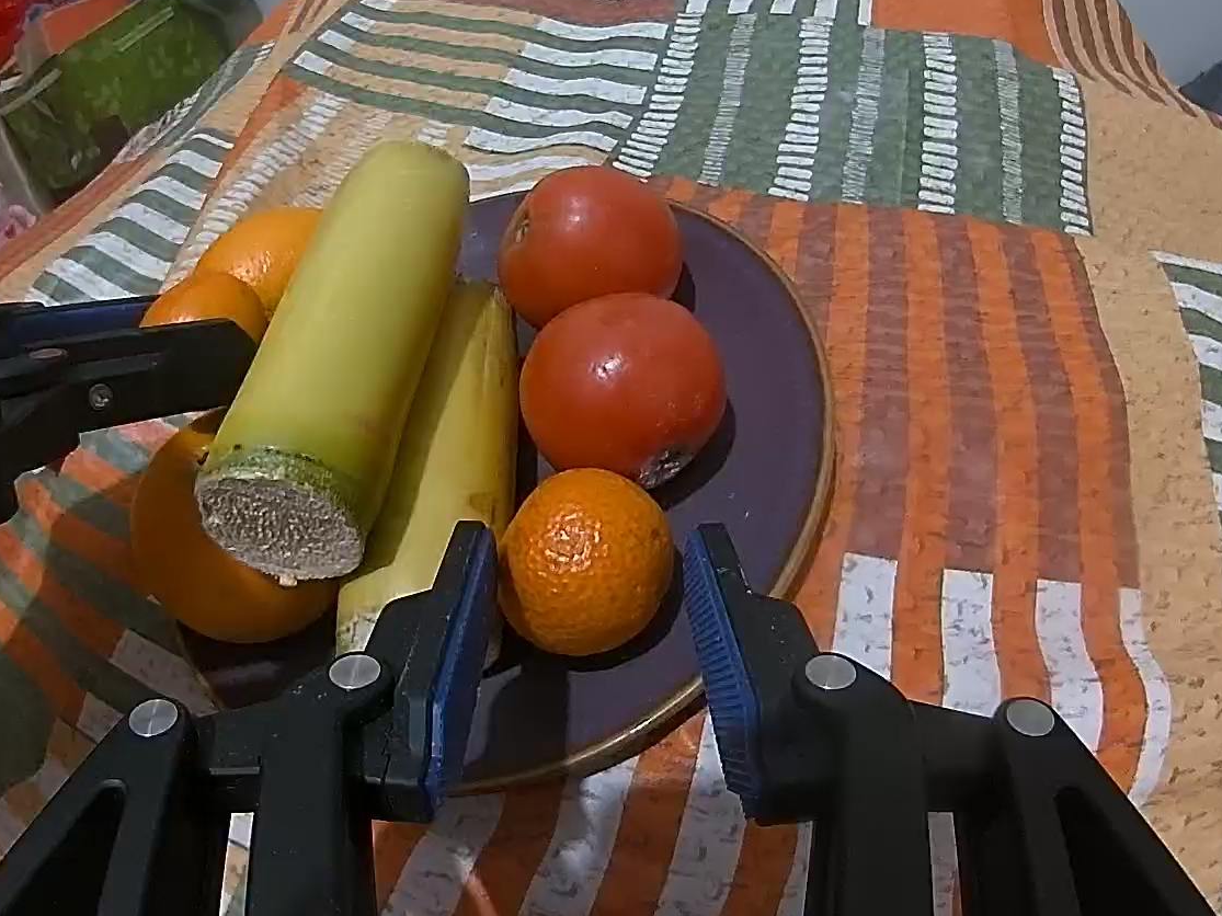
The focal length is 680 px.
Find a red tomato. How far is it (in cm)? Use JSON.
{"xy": [589, 236], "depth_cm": 16.8}
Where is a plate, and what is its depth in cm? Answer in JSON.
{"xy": [551, 716], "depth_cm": 12.2}
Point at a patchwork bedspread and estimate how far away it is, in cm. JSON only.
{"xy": [1111, 493], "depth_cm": 13.1}
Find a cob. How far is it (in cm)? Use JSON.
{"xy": [296, 473], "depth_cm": 10.9}
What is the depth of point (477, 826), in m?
0.114
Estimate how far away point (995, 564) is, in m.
0.129
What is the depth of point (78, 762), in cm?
12.8
